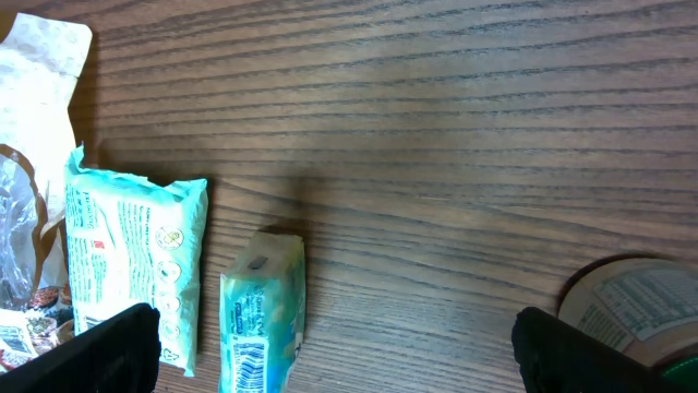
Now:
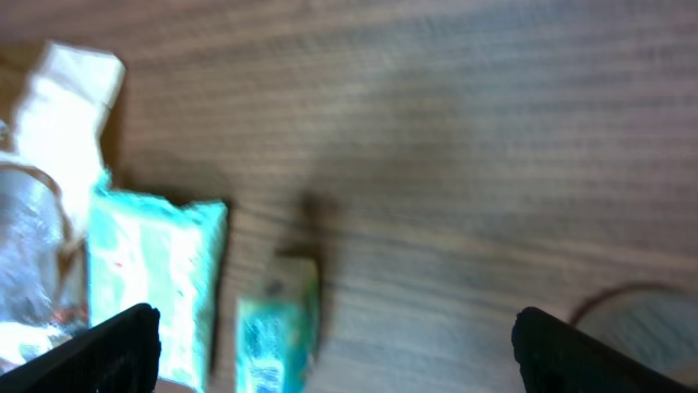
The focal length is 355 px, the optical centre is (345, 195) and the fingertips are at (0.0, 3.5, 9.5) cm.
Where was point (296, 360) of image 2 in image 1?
[281, 336]
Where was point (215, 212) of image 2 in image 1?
[196, 187]
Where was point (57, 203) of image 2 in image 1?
[31, 182]
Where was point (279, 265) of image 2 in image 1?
[264, 241]
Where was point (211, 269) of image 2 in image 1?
[193, 246]
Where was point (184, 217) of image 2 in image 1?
[164, 193]
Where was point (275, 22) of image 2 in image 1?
out of view
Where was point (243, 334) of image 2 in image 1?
[227, 311]
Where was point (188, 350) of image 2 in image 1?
[173, 330]
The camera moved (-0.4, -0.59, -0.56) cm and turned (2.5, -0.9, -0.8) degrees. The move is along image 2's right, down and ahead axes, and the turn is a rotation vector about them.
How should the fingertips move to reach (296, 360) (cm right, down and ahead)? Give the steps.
Same point in image 1: (281, 336)
Lens distortion: small
Without the rotation = (281, 336) rotated by (-2.5, 0.9, 0.8) degrees = (284, 353)
Disparity in x = 284 - 296 = -12 px
Pixels from centre = 284 - 345 = -61 px
Depth = (focal length * move right - pixels from centre * move ahead) / disparity = (355 * (-0.4) - (-61) * (-0.56)) / (-12) = (-142 - 34.16) / (-12) = -176.16 / (-12) = 14.7 cm
Right of the camera = (x - centre x) * depth / focal length = (296 - 345) * 14.7 / 355 = -2.0 cm
Down from the camera = (y - centre y) * depth / focal length = (360 - 195) * 14.7 / 355 = 6.8 cm
From the fingertips = (right, down, depth) - fingertips = (-2.0, 6.8, 14.7) - (0.0, 3.5, 9.5) = (-2.0, 3.3, 5.2) cm
Between the fingers? no
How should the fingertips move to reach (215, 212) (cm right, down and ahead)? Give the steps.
Same point in image 1: (196, 187)
Lens distortion: small
Without the rotation = (196, 187) rotated by (-2.5, 0.9, 0.8) degrees = (203, 200)
Disparity in x = 203 - 215 = -12 px
Pixels from centre = 203 - 345 = -142 px
Depth = (focal length * move right - pixels from centre * move ahead) / disparity = (355 * (-0.4) - (-142) * (-0.56)) / (-12) = (-142 - 79.52) / (-12) = -221.52 / (-12) = 18.5 cm
Right of the camera = (x - centre x) * depth / focal length = (215 - 345) * 18.5 / 355 = -6.8 cm
Down from the camera = (y - centre y) * depth / focal length = (212 - 195) * 18.5 / 355 = 0.9 cm
From the fingertips = (right, down, depth) - fingertips = (-6.8, 0.9, 18.5) - (0.0, 3.5, 9.5) = (-6.8, -2.6, 9.0) cm
Between the fingers? no
